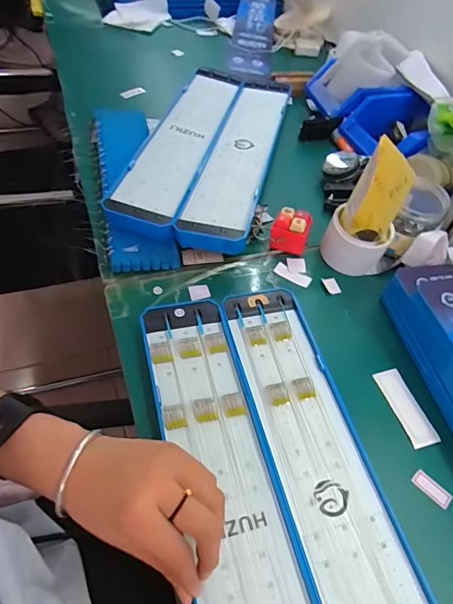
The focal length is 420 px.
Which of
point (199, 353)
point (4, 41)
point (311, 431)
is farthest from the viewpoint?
point (4, 41)

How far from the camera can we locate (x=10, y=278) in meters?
0.855

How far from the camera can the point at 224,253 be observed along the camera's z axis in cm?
52.9

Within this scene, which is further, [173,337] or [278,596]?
[173,337]

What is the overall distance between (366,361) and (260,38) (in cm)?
91.8

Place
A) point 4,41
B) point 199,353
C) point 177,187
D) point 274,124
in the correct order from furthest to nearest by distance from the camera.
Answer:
point 4,41 → point 274,124 → point 177,187 → point 199,353

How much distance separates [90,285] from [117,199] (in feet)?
3.196

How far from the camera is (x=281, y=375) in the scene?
43.4 cm

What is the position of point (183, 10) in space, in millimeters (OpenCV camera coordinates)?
(-125, -860, 1248)

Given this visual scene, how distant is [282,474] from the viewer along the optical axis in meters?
0.375

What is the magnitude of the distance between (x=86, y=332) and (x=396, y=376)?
127.3 cm

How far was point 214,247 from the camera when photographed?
1.701 feet

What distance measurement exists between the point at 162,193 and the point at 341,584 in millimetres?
456

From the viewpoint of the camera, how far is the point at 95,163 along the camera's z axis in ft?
2.162

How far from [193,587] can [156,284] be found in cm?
30.7

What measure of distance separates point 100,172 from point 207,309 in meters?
0.298

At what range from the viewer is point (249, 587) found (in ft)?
1.048

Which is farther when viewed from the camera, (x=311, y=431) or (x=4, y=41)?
(x=4, y=41)

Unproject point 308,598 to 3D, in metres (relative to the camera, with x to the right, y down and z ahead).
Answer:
(0.062, 0.222, 0.318)

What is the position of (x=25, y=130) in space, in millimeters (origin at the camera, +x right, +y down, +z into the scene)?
(-1166, -991, 2452)

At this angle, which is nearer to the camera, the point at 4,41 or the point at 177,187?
the point at 177,187

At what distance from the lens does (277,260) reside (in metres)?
0.548

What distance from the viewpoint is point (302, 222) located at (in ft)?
1.755
